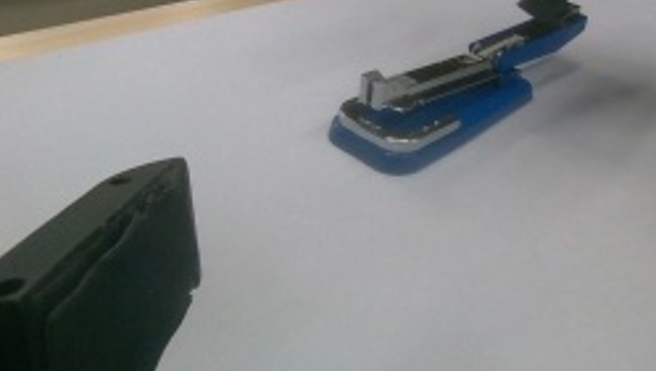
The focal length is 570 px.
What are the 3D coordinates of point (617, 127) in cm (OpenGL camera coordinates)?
(17.4, 3.4, -32.2)

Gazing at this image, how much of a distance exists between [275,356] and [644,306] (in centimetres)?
13.9

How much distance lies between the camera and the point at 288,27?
42.9 centimetres

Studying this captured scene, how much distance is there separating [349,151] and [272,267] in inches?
3.44

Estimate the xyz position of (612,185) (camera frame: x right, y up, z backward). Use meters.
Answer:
(0.144, 0.000, -0.274)

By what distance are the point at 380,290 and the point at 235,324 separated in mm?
53

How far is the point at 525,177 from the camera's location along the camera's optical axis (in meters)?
0.28

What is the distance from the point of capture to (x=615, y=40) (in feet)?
1.45

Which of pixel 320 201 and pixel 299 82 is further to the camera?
pixel 299 82

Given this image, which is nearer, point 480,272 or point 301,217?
point 480,272

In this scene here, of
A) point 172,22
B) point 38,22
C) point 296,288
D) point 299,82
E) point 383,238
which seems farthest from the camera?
point 38,22

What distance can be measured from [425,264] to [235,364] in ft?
0.27

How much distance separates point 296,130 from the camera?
31.2cm

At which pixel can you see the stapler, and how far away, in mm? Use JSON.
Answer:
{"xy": [441, 96], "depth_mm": 298}

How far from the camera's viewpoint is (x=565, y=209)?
258 millimetres

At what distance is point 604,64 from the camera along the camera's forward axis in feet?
1.31

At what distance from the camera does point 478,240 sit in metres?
0.24

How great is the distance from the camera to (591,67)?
0.39 metres
